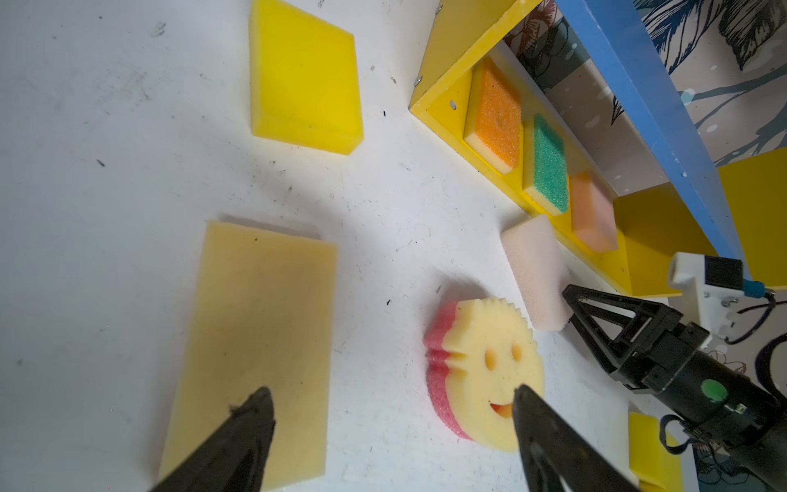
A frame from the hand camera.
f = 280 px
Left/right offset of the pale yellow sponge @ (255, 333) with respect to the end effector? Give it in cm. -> 6.7 left
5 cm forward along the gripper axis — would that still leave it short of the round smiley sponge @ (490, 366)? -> Yes.
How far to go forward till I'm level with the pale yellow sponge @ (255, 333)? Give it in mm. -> 43
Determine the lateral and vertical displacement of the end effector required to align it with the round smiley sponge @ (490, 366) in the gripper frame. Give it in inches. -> 3.0 right, then 3.4 down
